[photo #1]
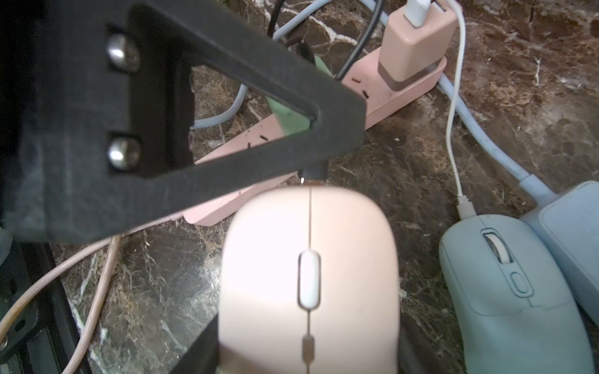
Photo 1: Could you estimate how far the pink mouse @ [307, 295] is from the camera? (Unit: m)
0.073 metres.

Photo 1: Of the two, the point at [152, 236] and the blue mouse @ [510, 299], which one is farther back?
The point at [152, 236].

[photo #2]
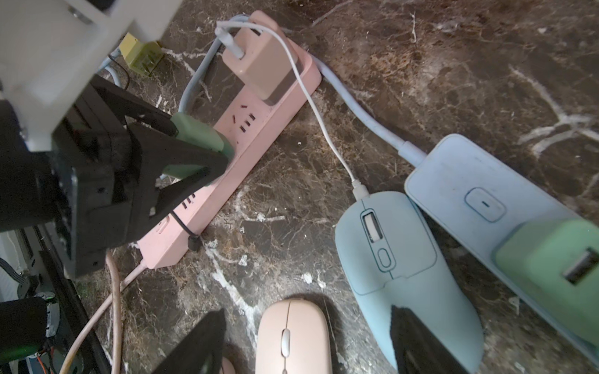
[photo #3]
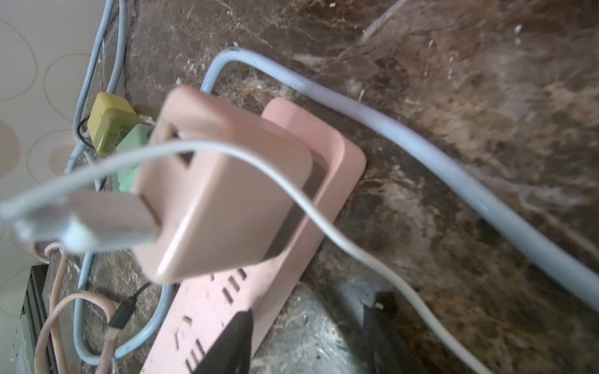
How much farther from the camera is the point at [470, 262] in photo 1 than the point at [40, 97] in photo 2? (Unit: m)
0.047 metres.

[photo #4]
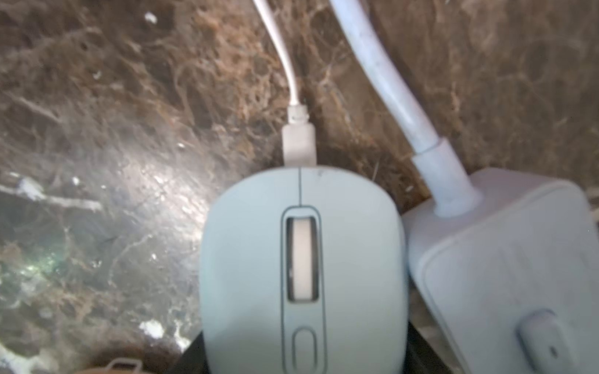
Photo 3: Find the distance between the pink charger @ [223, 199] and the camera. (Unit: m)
0.061 metres.

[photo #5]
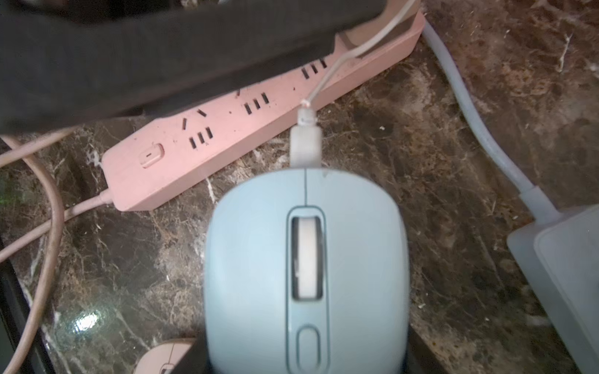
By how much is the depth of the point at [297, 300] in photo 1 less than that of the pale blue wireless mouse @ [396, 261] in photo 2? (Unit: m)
0.065 metres.

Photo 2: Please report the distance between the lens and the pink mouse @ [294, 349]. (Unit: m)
0.169 metres.

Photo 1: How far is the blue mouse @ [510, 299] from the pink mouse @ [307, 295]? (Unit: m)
0.127 metres.

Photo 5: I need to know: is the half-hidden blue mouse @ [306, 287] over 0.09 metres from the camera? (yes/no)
No.

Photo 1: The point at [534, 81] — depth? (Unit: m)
0.191 metres.

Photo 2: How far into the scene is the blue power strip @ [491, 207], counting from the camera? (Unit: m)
0.127 metres.

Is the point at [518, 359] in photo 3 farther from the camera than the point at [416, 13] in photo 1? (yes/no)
No.

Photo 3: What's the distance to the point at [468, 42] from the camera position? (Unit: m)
0.087 metres.

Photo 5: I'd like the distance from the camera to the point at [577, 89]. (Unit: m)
0.150 metres.

